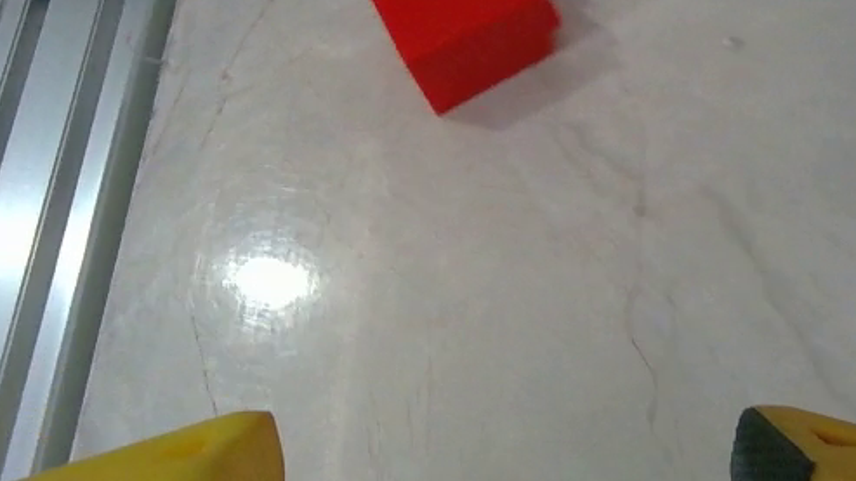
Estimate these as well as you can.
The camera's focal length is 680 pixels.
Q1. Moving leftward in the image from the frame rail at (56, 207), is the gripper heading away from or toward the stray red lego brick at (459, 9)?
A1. Away from

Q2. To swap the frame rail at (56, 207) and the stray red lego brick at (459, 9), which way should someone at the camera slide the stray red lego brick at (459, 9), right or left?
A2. Left

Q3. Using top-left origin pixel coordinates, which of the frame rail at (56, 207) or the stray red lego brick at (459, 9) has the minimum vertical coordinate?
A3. The stray red lego brick

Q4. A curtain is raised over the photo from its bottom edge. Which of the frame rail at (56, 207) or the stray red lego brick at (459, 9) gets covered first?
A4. The frame rail

